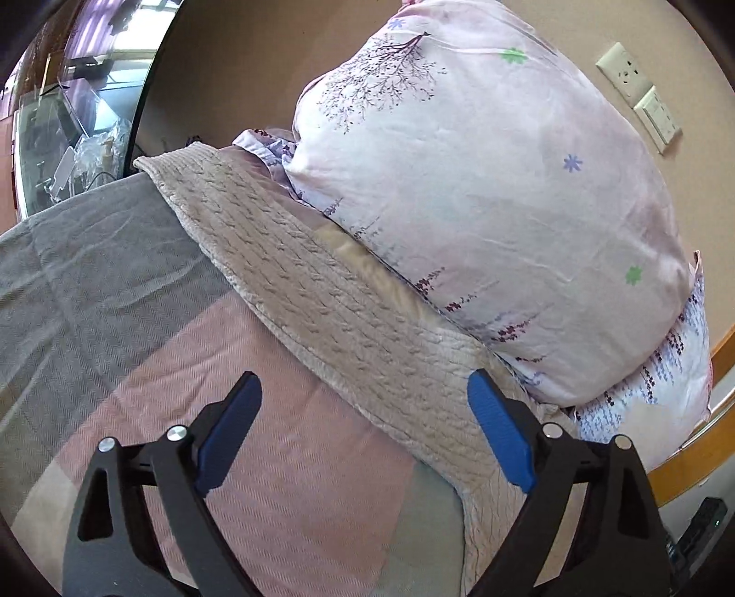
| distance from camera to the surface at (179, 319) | 0.14 m |
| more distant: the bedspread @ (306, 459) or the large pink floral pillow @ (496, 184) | the large pink floral pillow |
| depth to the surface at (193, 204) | 0.18 m |
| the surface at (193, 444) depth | 0.06 m |
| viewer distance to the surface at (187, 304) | 0.15 m |
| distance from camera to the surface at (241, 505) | 0.10 m |
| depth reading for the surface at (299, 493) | 0.12 m |
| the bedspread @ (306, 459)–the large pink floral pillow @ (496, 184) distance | 0.24 m |
